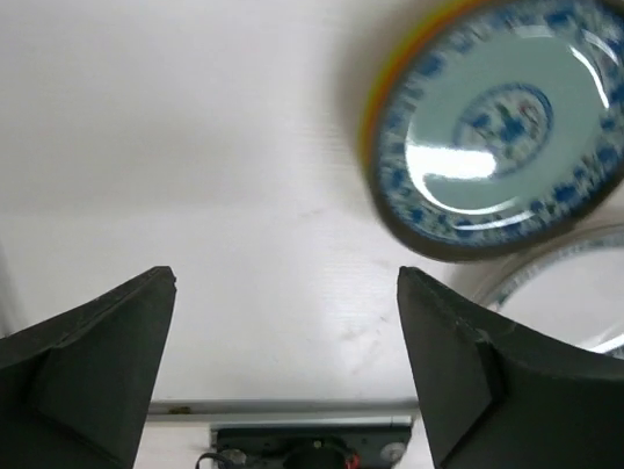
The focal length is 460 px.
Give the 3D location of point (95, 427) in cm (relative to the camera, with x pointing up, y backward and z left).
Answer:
(-4.0, -9.4, 4.5)

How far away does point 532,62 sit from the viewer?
21.5cm

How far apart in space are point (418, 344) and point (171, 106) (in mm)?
184

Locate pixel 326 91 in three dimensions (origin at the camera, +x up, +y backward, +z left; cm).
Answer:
(7.7, -24.2, -0.8)

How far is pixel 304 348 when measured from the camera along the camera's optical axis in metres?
0.377

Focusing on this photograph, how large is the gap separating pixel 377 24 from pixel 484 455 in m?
0.202

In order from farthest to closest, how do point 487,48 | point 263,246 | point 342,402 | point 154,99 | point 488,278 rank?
point 342,402 > point 488,278 > point 263,246 > point 154,99 > point 487,48

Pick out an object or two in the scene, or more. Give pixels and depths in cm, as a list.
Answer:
- teal plate (517, 125): 23.6 cm
- blue-rimmed plate (592, 302): 36.5 cm

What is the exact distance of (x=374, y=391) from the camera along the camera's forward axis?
42.6 centimetres

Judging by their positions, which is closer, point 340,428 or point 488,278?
point 488,278

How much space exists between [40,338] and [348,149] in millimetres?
206

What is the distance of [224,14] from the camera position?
21.3cm

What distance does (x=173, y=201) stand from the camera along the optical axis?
0.276 metres

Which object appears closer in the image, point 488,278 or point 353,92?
point 353,92

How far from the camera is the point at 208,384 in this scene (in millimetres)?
398

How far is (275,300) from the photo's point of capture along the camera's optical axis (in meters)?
0.338

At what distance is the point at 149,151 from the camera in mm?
254

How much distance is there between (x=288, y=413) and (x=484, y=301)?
22.2 centimetres
